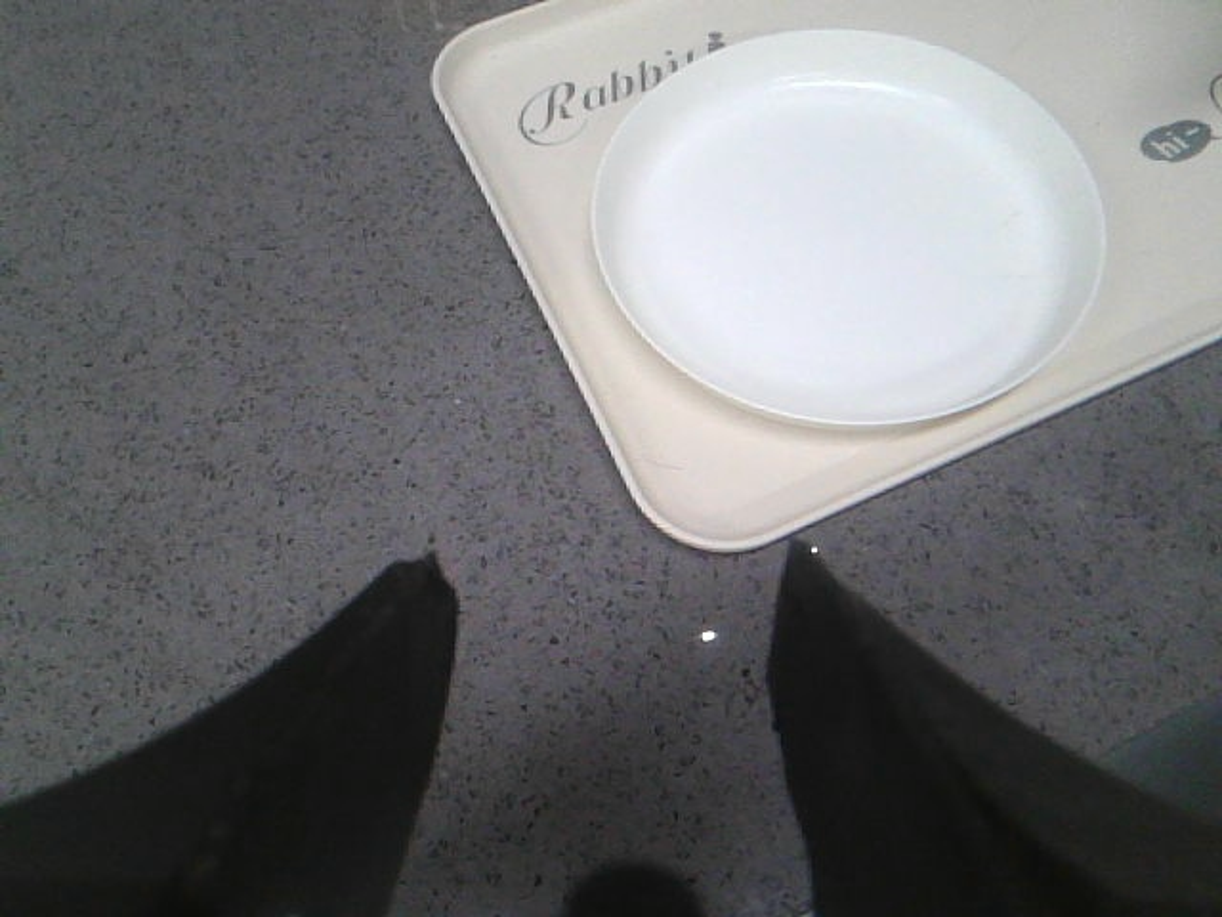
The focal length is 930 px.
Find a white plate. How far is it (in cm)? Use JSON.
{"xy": [850, 228], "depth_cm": 36.2}
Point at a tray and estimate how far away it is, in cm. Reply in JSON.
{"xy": [537, 85], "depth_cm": 41.1}
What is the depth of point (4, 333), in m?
0.36
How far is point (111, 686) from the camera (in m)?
0.30
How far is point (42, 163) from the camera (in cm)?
40.6
